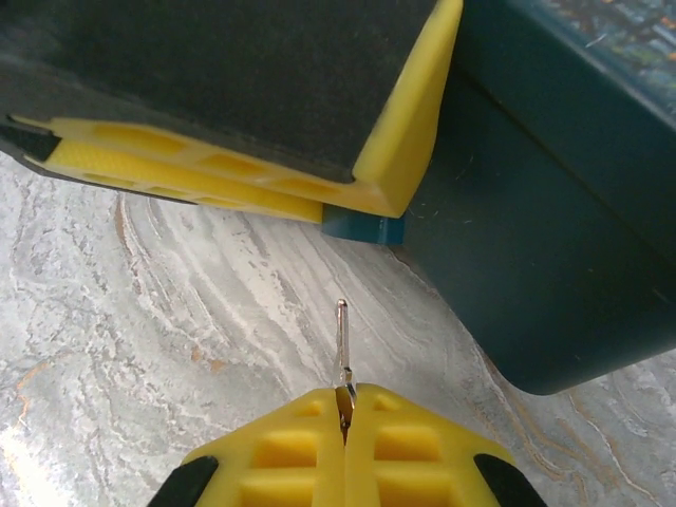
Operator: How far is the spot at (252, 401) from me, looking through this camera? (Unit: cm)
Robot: Close to 12.4 cm.
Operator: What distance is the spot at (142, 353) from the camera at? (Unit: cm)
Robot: It's roughly 12.8 cm from the lens.
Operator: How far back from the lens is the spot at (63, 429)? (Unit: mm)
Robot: It's about 118 mm away.
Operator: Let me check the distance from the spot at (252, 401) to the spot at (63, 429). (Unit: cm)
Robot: Close to 5.5 cm.
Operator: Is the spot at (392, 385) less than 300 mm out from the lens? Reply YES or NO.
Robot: YES
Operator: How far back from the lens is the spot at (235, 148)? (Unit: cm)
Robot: 4.2 cm from the camera.
